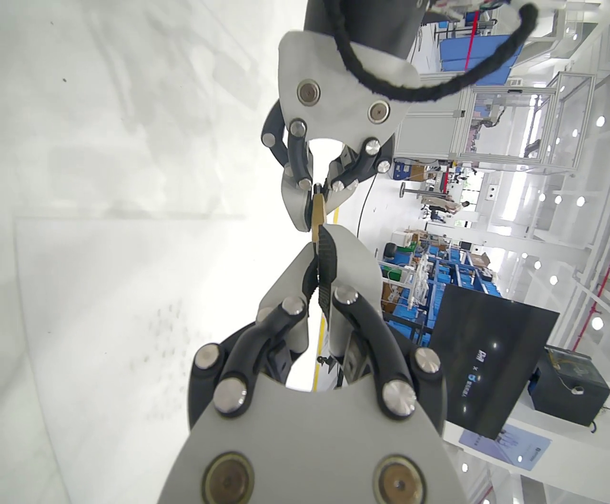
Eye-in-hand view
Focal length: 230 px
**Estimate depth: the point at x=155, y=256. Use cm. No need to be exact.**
~21 cm

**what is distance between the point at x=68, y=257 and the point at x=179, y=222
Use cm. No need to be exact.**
~9 cm

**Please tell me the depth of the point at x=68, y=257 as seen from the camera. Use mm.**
~155 mm

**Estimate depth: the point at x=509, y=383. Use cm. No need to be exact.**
~179 cm

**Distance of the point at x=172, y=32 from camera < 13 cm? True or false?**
False

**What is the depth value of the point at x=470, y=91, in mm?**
~2464 mm

